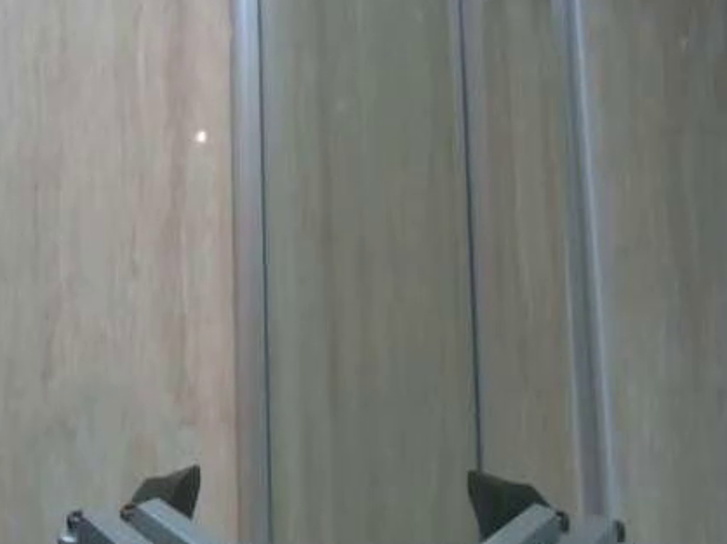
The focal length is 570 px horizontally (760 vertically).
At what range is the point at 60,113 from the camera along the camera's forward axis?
654mm

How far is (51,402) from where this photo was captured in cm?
62.5

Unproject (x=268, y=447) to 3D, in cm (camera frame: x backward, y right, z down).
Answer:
(-73.7, -12.5, 17.3)

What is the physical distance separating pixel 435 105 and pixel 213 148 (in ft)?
1.155

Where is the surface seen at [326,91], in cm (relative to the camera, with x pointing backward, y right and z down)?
(-70.8, -4.8, -16.7)

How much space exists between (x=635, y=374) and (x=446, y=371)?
2.708 ft

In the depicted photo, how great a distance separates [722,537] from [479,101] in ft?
2.991

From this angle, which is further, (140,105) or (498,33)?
(140,105)

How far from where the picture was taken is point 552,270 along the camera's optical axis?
1.592 ft

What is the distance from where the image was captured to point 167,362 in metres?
0.716

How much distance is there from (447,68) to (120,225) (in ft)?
1.373

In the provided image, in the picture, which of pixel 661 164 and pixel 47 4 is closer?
pixel 47 4

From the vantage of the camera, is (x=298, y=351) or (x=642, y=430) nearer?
(x=298, y=351)

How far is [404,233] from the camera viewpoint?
1.919ft

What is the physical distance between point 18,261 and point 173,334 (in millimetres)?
194

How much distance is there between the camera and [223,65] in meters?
0.800

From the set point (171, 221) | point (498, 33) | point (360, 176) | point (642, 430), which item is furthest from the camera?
point (642, 430)

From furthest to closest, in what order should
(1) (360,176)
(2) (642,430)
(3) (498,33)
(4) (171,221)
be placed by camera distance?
(2) (642,430) > (4) (171,221) > (1) (360,176) > (3) (498,33)

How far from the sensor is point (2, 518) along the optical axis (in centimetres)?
58.6

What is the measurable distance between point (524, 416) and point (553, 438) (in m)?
0.026

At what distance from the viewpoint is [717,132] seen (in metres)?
1.137

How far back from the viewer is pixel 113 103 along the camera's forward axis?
0.696m

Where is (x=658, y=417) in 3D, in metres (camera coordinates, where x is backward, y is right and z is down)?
(-1.168, 0.574, 0.216)
